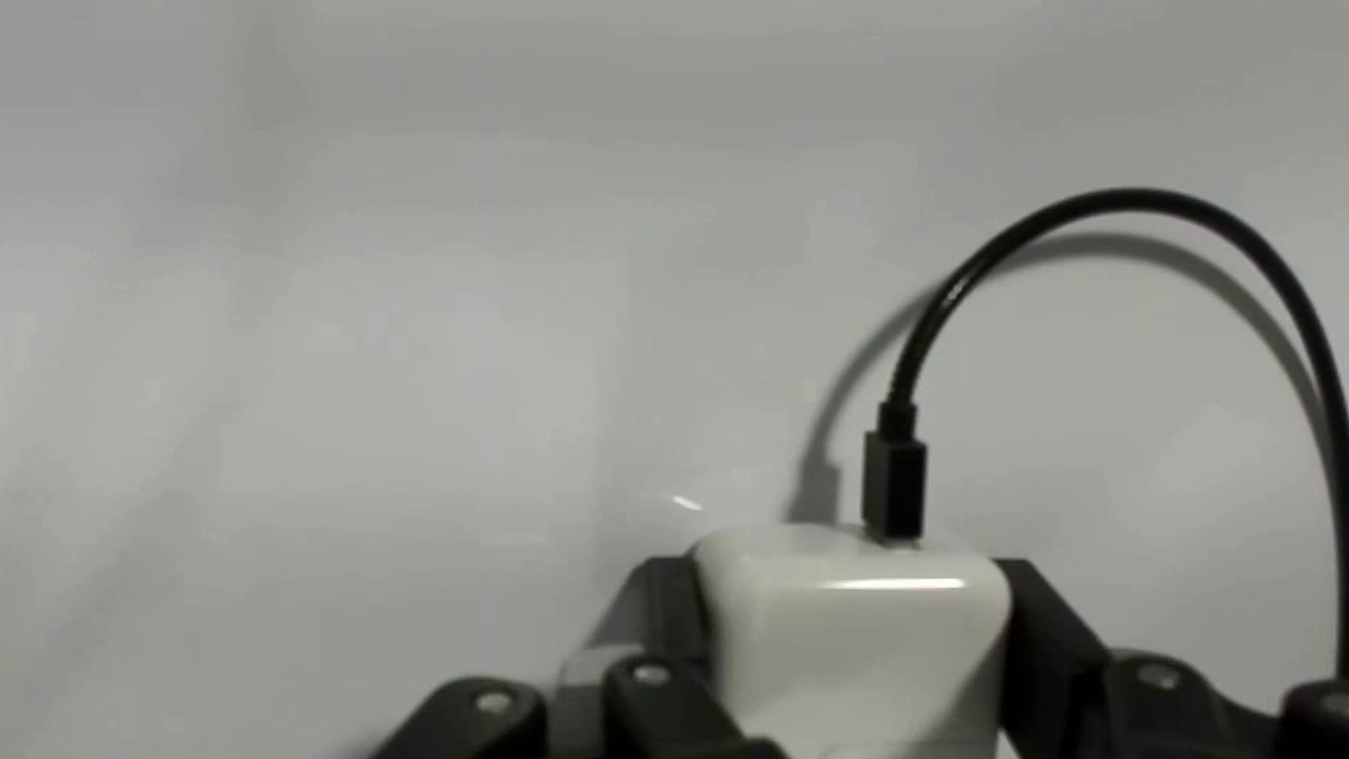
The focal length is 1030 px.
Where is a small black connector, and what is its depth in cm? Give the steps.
Pixel: (894, 484)
Opposite edges: (891, 541), (897, 408)
Apparent size = √((897 − 891)² + (541 − 408)²) = 133 px
True size ≈ 2.1 cm
Depth = focal length × true size / apparent size = 1030 × 2.1 / 133 = 16.3 cm
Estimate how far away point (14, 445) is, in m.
0.14
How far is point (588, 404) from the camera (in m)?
0.16
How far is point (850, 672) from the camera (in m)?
0.15
